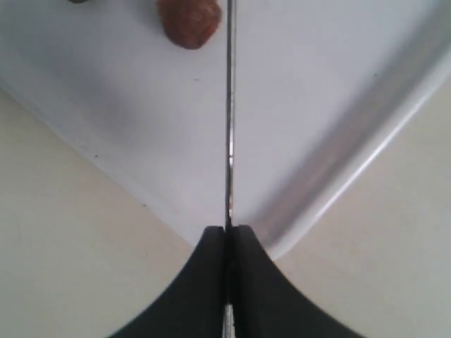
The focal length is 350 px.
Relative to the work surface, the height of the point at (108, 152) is 0.0cm.
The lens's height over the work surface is 15.6cm.
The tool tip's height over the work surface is 4.4cm.
